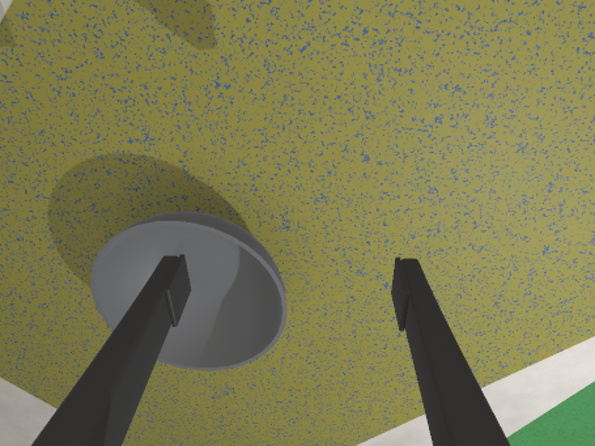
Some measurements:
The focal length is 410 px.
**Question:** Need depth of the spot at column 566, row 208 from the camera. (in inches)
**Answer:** 10.4 in or so.

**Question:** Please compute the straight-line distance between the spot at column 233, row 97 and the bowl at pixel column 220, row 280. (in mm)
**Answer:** Approximately 139 mm.

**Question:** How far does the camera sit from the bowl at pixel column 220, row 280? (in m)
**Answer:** The camera is 0.312 m from the bowl at pixel column 220, row 280.

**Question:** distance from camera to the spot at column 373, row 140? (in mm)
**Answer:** 249 mm from the camera.

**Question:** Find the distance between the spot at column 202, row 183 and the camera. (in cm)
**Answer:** The depth is 27.4 cm.

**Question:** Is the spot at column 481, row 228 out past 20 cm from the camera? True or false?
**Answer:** True.

